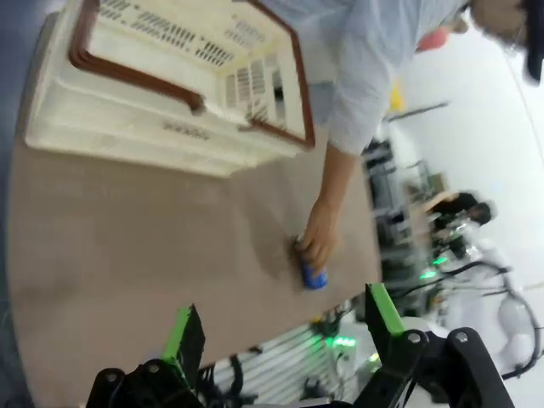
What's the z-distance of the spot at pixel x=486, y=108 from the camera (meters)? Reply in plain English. The distance between the camera and the spot at pixel x=486, y=108 comes out to 3.591 m.
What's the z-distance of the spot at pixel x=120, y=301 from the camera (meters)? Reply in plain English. The distance between the camera and the spot at pixel x=120, y=301 comes out to 0.395 m.
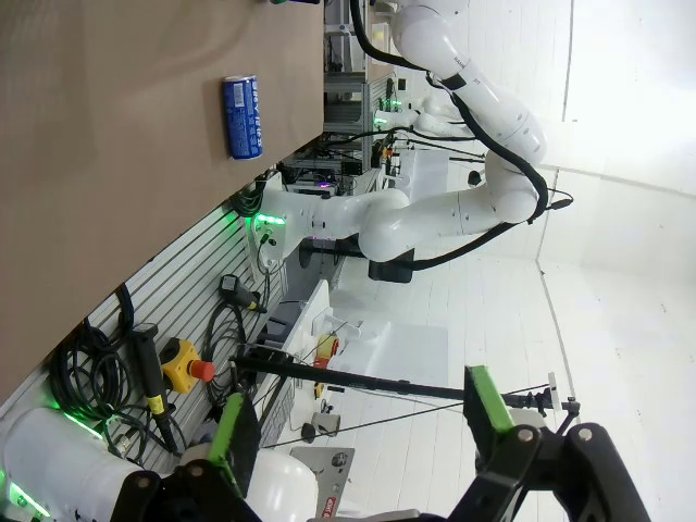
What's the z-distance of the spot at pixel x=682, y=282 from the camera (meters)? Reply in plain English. The distance between the camera and the spot at pixel x=682, y=282 comes out to 4.140 m.
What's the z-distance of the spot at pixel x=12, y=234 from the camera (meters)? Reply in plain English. The distance between the camera and the spot at pixel x=12, y=234 comes out to 0.254 m.
